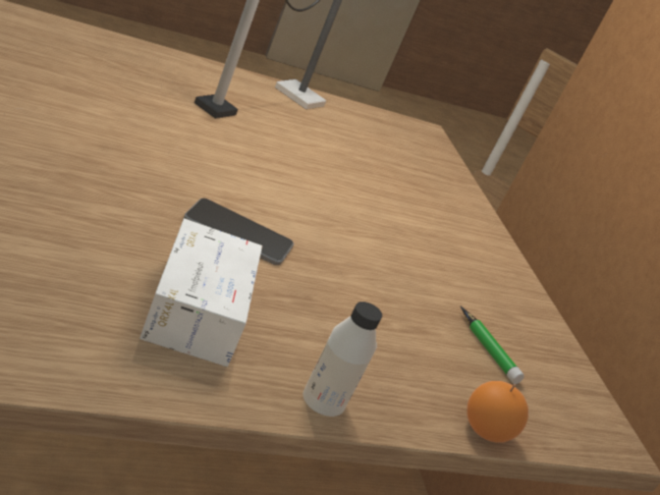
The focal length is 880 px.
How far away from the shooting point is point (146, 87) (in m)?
1.43

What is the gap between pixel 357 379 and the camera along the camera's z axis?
919mm

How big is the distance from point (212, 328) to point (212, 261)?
3.70 inches

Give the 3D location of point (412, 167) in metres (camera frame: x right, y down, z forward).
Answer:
(0.147, -0.144, 1.574)

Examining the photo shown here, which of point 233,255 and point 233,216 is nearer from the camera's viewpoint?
point 233,255

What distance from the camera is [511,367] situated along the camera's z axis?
3.674ft

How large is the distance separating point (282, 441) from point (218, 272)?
0.20 m

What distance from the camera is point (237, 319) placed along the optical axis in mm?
911

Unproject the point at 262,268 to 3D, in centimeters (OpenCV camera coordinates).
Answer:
(-8.5, 2.7, 112.4)

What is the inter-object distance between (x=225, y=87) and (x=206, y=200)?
30.7 cm

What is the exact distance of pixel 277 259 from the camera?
1138 millimetres

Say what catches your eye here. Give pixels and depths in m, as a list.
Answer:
- box (203, 294): 0.926 m
- marker (493, 348): 1.146 m
- bottle (343, 360): 0.899 m
- phone (242, 229): 1.167 m

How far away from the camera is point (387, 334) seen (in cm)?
110.6

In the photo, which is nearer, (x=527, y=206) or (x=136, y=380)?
(x=136, y=380)

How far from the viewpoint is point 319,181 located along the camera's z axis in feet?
4.56

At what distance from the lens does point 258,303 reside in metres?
1.06

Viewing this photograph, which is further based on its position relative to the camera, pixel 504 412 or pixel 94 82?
pixel 94 82

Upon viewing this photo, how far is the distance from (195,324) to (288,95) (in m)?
0.79
